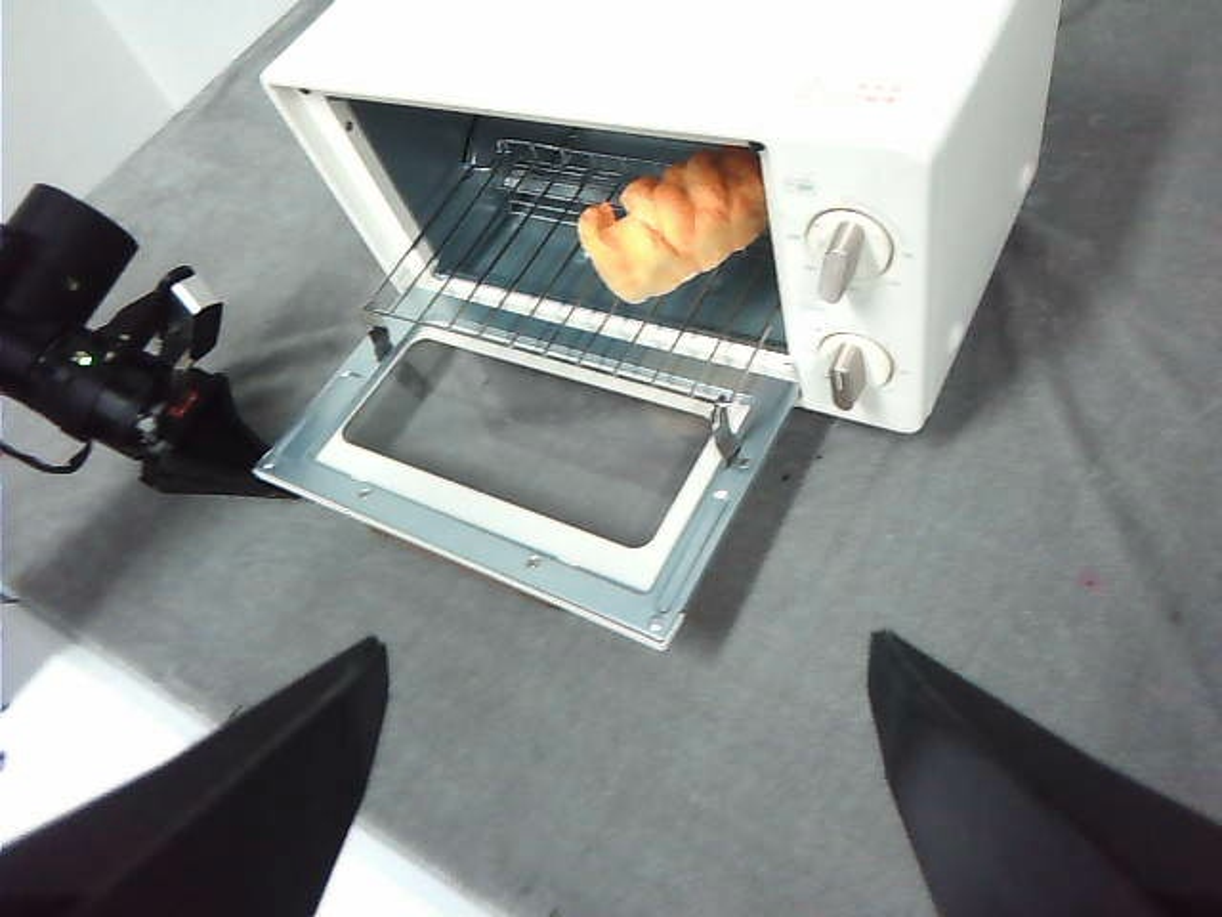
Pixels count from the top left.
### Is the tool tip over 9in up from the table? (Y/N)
Y

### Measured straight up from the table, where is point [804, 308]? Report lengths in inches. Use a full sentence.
Relative to the table, the height of point [804, 308] is 4.3in.

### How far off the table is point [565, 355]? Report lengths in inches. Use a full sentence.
Measured up from the table, point [565, 355] is at 1.1in.

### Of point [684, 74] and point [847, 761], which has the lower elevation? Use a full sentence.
Of point [684, 74] and point [847, 761], point [847, 761] is lower.

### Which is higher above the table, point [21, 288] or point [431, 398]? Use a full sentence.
Of point [21, 288] and point [431, 398], point [21, 288] is higher.

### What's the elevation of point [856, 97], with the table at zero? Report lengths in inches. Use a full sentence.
Point [856, 97] is 8.0in above the table.

